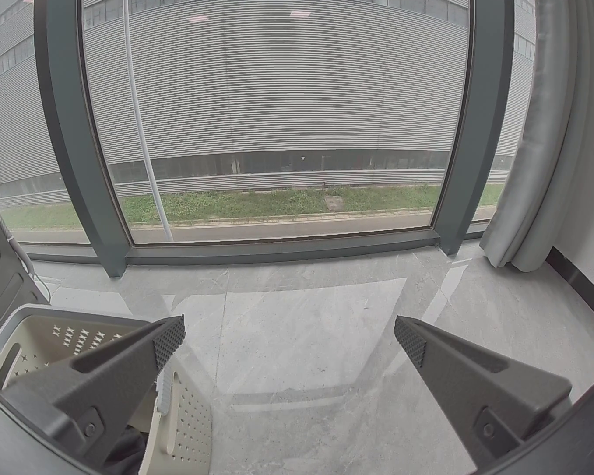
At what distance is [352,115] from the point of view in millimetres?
712

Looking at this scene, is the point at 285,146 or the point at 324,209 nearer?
the point at 285,146

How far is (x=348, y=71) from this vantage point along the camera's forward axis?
0.619 m

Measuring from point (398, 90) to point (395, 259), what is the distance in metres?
0.683

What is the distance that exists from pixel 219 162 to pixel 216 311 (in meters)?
0.520

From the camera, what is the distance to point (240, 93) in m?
0.619

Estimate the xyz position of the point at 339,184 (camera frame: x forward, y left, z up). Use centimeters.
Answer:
(86.8, -16.6, 20.6)

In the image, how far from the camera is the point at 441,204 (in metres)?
0.977

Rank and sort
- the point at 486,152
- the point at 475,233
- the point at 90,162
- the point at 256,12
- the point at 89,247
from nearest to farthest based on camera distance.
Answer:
the point at 256,12, the point at 90,162, the point at 486,152, the point at 89,247, the point at 475,233

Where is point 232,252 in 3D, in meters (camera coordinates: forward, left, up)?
(0.911, 0.262, -0.066)

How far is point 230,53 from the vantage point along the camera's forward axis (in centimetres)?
53.8

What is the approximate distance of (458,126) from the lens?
76.5 cm

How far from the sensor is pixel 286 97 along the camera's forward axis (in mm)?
649

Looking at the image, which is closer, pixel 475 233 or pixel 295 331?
pixel 295 331

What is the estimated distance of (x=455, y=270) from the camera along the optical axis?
0.900 m

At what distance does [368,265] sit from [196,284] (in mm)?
691

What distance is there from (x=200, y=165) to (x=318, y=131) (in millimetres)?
438
